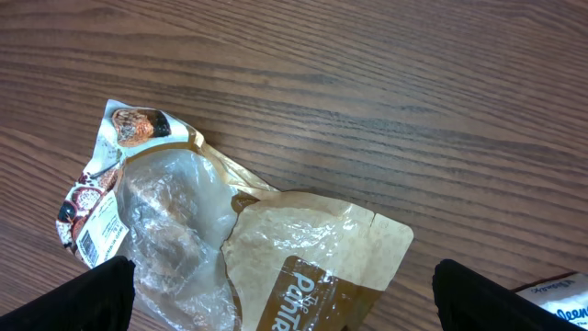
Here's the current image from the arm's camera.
Need depth of the barcode from the camera.
Answer: 0.200 m
Is the barcode left or right of the gripper, and by how much?
Answer: left: 0.138 m
Measure the gap from the fingertips to the snack bag near (x=258, y=257).
Answer: 0.098 m
